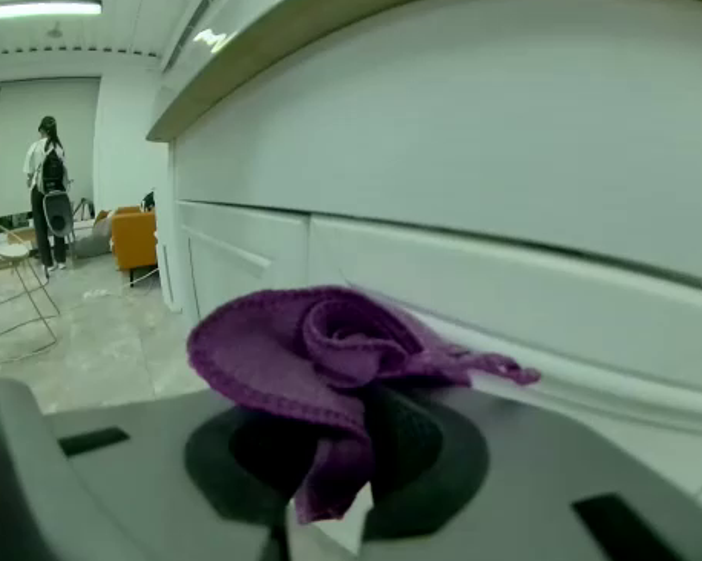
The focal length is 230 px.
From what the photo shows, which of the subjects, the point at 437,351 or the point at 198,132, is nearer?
the point at 437,351

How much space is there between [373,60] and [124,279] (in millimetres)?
2269

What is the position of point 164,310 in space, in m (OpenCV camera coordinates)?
(-1.109, 0.210, 1.155)

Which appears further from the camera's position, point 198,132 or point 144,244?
point 144,244

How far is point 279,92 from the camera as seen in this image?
0.105 m

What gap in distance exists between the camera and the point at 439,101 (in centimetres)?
6.3

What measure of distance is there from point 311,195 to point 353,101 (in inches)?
1.92

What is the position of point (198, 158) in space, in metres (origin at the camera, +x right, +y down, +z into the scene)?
(-0.165, -0.129, 0.198)

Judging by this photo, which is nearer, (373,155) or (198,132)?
(373,155)

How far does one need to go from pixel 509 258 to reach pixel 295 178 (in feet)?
0.349

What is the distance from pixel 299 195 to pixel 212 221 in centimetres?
14.1

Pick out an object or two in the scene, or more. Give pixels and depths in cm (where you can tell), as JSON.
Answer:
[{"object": "cloth", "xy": [310, 351], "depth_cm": 9.9}, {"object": "cabinet panel", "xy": [531, 167], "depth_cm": 5.4}, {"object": "person", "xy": [43, 186]}, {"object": "wire chair", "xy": [3, 282]}]

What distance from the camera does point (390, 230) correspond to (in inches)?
3.51

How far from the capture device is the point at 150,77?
6.215 ft

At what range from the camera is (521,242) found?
6.3 centimetres

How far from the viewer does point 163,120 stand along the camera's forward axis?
16.9 centimetres

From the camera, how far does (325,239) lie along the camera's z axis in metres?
0.112

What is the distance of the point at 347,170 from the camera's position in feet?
0.307
